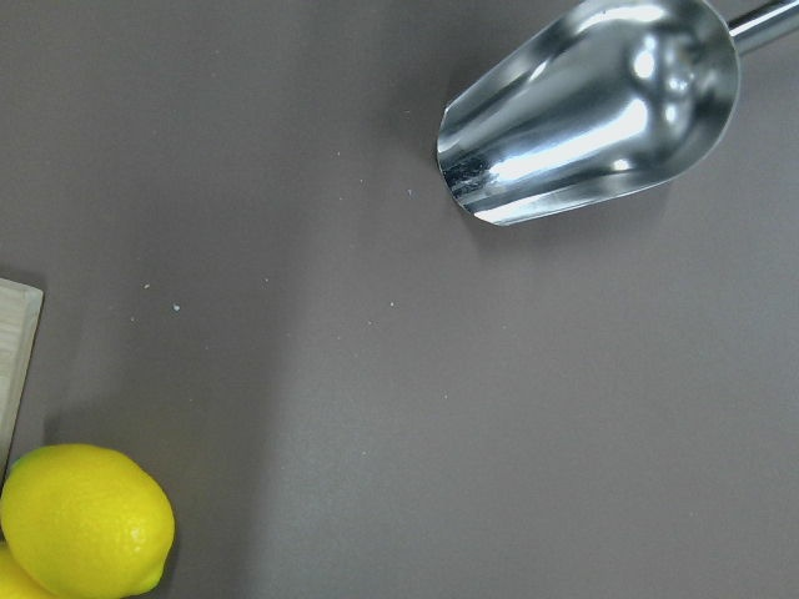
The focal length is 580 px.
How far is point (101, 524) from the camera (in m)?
0.273
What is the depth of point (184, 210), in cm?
31.6
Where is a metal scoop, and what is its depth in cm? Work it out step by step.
Location: (587, 112)
Edge pixels: (437, 141), (739, 63)
Apparent span = √((739 - 437)² + (141 - 63)²) = 312 px
True span ≈ 15.0 cm
Depth = focal length × true span / apparent span = 580 × 15.0 / 312 = 27.9 cm
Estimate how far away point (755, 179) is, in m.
0.331
